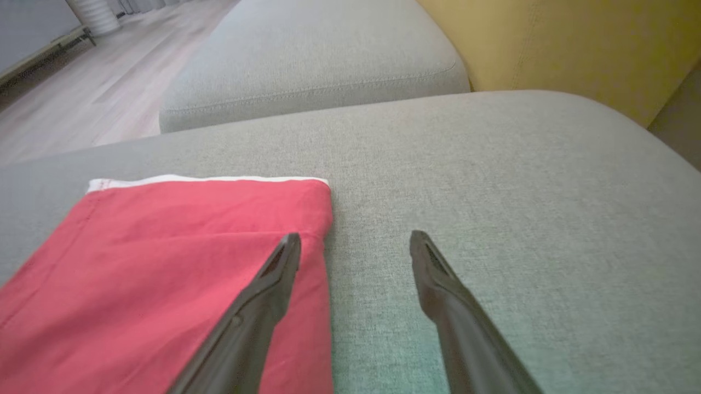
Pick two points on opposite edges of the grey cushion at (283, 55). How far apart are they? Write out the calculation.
Actual span: about 48.2 cm
Edge pixels: (184, 69), (442, 34)
Span in pixels = sqrt((442 - 184)^2 + (69 - 34)^2) = 260 px
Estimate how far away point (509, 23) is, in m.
0.366
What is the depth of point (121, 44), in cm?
201.8
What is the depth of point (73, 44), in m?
2.198
